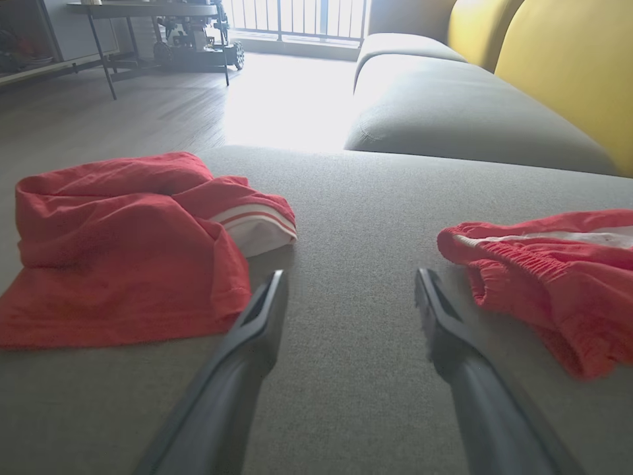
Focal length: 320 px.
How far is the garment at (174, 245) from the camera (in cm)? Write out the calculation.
Real size ≈ 19.9 cm
Opposite edges: (21, 262), (295, 232)
Size in the image = √((295 − 21)² + (262 − 232)²) = 276 px
Distance = focal length × real size / size in the image = 320 × 19.9 / 276 = 23.1 cm
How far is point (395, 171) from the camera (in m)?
0.400
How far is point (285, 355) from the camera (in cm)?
19.7
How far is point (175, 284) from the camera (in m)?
0.210
